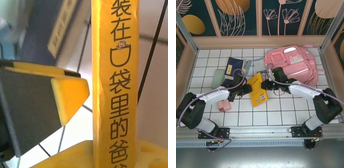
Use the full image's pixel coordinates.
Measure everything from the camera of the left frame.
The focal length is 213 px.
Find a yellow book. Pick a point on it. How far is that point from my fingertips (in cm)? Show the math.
Where the fingertips would meet: pixel (112, 152), depth ≈ 9.3 cm
Yellow book: pixel (116, 50), depth ≈ 6.4 cm
Ahead = object depth - fingertip depth = 6.4 - 9.3 = -2.9 cm
Right of the fingertips ≈ 0.0 cm
Down from the fingertips ≈ -4.1 cm
Distance = √(ahead² + right² + down²) = √((-2.9)² + 0.0² + (-4.1)²) = 5.0 cm
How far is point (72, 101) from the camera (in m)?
0.153
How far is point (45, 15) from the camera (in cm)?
33.8
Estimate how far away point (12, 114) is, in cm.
13.4
